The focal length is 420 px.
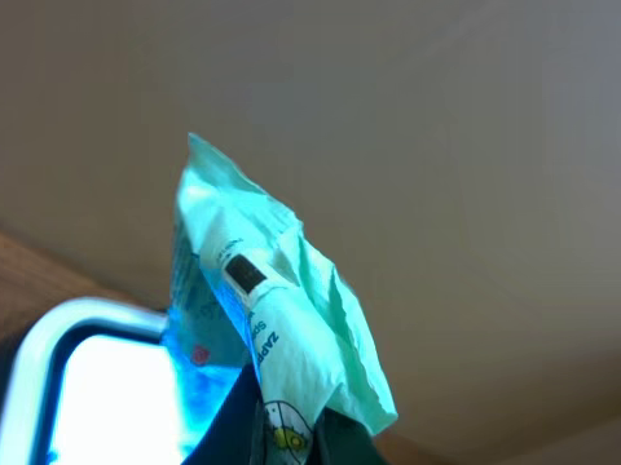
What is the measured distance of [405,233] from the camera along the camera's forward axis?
295 millimetres

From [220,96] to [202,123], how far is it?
1.7 cm

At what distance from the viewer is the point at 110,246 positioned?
0.244m

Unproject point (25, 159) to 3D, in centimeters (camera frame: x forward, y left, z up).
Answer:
(19.6, 13.9, 3.6)

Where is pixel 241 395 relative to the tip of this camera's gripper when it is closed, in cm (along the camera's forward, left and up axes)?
(-2.0, 0.8, 0.5)

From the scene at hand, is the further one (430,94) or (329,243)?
(329,243)

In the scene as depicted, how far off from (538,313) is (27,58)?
0.449 metres

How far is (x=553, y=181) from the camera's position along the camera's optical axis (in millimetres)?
294

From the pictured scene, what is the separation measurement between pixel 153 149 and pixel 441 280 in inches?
9.61

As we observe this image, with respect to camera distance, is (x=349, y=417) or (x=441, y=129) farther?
(x=441, y=129)

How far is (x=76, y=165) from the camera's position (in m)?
0.205

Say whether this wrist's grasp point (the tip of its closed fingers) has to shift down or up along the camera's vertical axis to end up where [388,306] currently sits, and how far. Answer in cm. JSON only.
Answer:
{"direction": "down", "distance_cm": 2.7}

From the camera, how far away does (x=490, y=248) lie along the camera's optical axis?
329 mm

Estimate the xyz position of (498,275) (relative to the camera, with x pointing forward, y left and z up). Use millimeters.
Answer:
(357, -157, -36)

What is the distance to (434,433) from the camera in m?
0.582

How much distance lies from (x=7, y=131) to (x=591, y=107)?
0.319 m

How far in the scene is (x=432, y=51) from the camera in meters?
0.209

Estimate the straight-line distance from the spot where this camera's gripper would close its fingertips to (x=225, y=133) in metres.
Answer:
0.151

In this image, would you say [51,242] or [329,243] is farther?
[329,243]

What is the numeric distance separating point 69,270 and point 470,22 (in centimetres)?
26.2

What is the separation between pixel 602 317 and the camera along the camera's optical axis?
45.1cm

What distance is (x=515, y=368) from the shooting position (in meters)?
0.498

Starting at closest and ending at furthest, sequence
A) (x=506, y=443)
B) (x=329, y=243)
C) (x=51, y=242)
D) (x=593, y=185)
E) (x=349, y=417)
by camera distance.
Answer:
(x=349, y=417) < (x=51, y=242) < (x=329, y=243) < (x=593, y=185) < (x=506, y=443)

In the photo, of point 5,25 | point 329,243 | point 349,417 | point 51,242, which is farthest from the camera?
point 329,243

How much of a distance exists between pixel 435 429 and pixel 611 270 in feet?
1.030

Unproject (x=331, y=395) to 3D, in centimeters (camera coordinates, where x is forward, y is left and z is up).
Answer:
(7.3, -0.4, -2.8)

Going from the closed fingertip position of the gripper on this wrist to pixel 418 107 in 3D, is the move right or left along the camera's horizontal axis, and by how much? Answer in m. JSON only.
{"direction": "right", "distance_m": 0.063}
